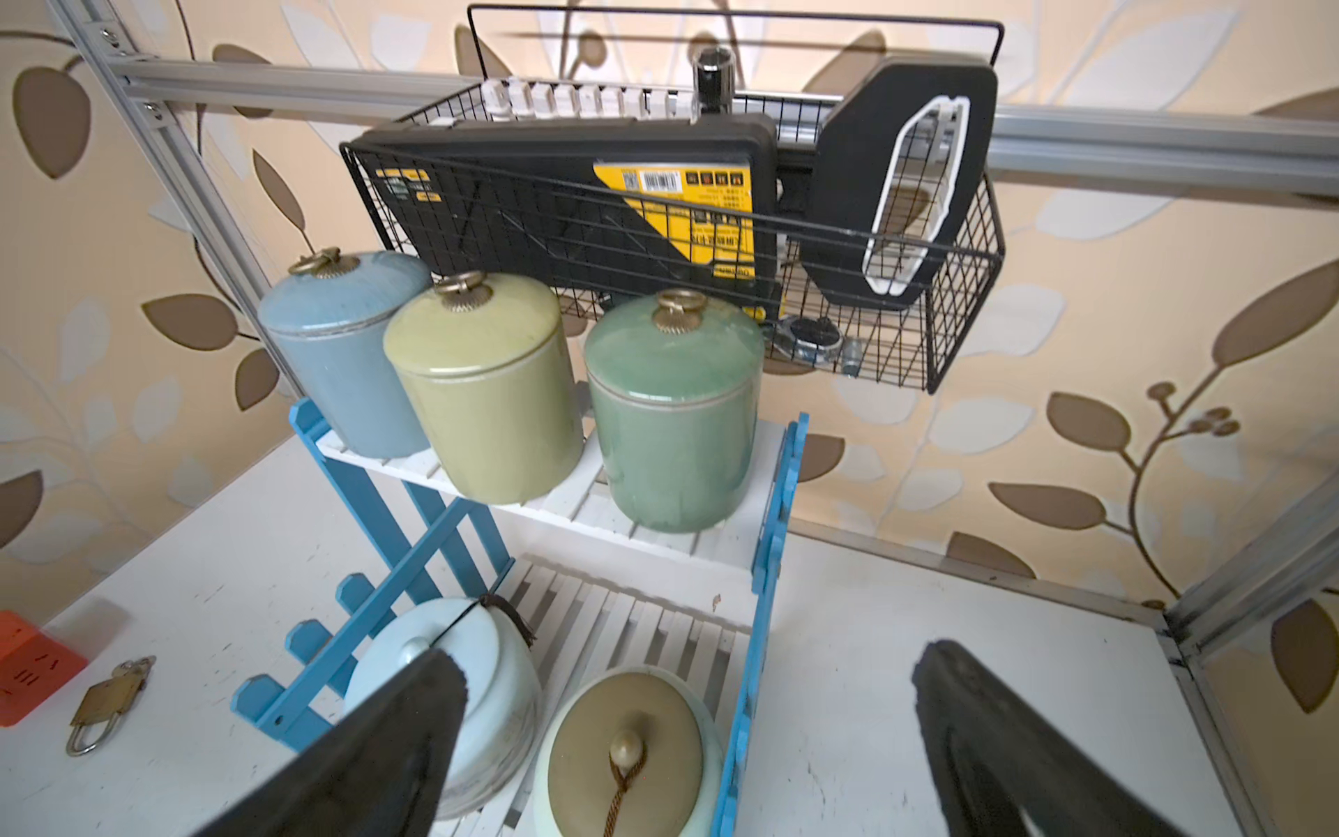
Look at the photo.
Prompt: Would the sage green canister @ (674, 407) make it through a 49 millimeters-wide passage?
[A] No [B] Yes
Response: A

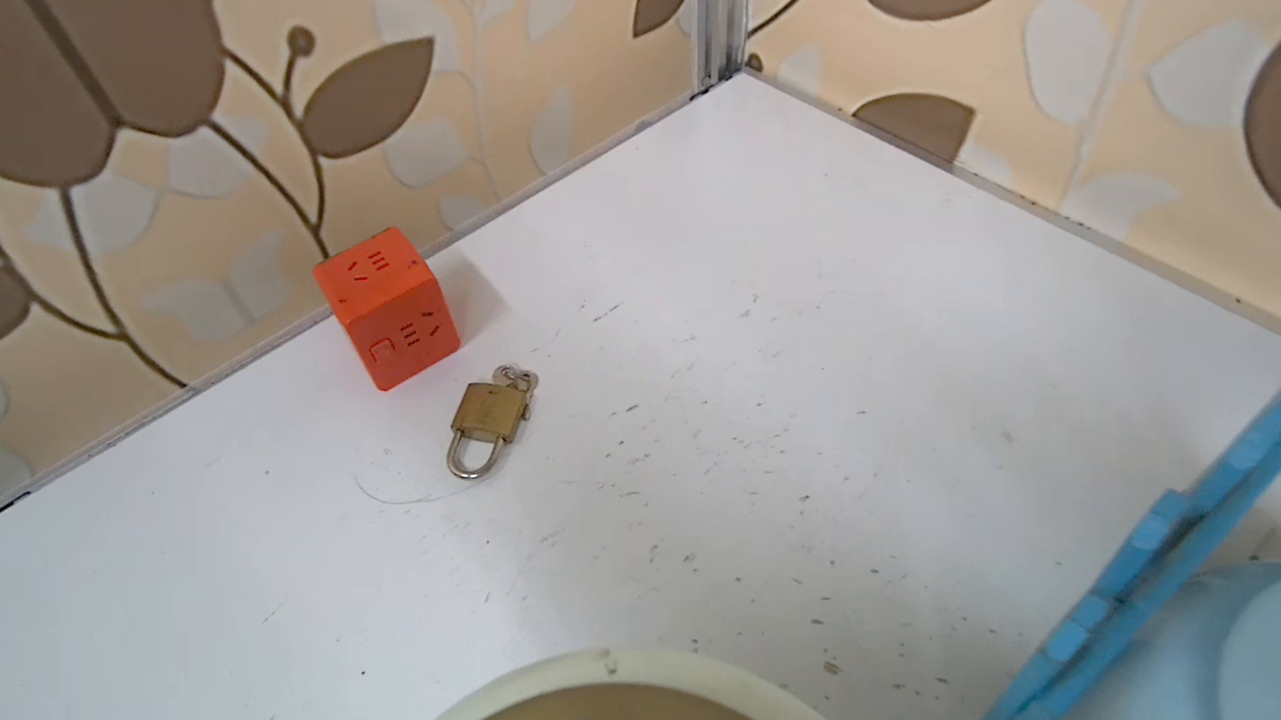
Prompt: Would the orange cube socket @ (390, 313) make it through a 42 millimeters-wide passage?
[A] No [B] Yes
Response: A

